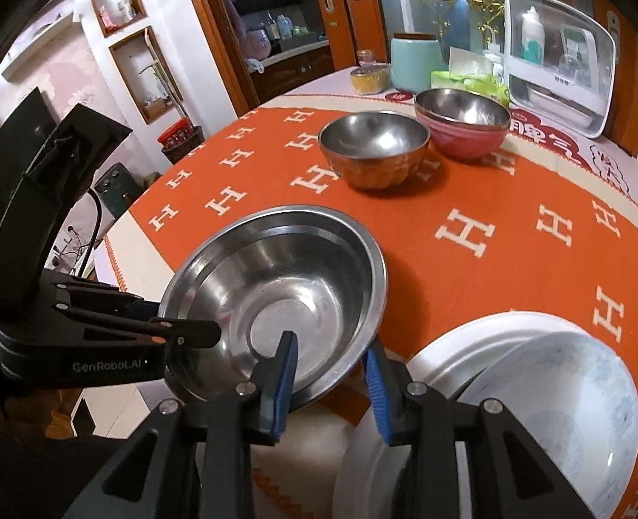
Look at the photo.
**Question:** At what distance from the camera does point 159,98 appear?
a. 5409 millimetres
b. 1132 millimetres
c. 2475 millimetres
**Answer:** b. 1132 millimetres

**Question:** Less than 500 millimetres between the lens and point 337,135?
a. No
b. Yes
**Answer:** b. Yes

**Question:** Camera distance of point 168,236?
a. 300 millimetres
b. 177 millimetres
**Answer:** a. 300 millimetres

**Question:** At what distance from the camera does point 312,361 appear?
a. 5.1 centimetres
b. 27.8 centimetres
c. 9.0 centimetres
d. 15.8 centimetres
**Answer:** d. 15.8 centimetres

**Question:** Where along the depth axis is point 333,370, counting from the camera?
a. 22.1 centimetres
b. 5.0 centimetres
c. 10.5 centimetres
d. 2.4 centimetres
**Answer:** c. 10.5 centimetres

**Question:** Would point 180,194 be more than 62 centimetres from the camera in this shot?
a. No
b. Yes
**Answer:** a. No

